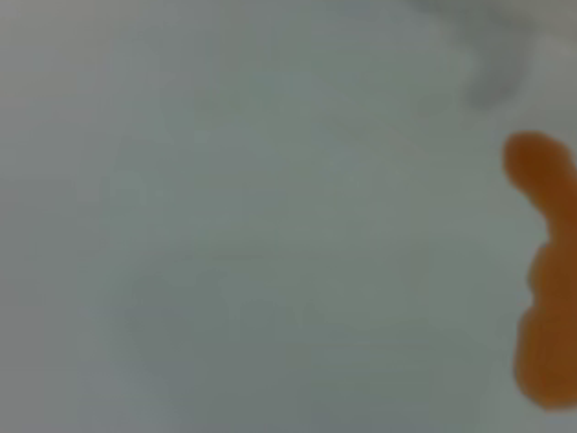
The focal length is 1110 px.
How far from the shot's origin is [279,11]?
368mm

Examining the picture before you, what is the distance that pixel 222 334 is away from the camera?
0.279 metres

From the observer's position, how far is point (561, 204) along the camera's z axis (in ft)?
1.015

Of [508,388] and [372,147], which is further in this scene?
[372,147]

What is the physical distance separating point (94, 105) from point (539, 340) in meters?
0.149

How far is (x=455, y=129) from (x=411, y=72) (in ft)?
0.092

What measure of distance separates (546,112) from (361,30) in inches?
2.62

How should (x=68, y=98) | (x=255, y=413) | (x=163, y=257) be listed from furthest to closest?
1. (x=68, y=98)
2. (x=163, y=257)
3. (x=255, y=413)

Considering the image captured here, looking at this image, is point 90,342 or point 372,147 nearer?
point 90,342

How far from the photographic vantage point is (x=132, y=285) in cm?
29.0

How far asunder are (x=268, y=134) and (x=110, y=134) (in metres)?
0.046

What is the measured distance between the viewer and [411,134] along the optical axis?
32.9 centimetres

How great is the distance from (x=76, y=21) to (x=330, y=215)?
0.117m

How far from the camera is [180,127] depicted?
13.04 inches

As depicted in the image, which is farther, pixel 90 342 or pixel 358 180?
pixel 358 180

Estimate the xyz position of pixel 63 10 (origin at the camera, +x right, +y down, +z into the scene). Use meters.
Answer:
(-0.073, -0.067, 0.369)

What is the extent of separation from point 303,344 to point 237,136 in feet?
0.254

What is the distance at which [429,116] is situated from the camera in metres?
0.334

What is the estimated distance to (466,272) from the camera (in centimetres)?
29.3

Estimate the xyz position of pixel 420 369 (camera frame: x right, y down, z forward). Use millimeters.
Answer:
(32, 38, 272)

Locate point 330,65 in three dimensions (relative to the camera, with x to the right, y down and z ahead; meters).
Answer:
(0.013, -0.047, 0.350)

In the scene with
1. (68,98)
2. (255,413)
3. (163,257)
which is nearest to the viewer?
(255,413)

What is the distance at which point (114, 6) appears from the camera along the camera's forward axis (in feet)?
1.216
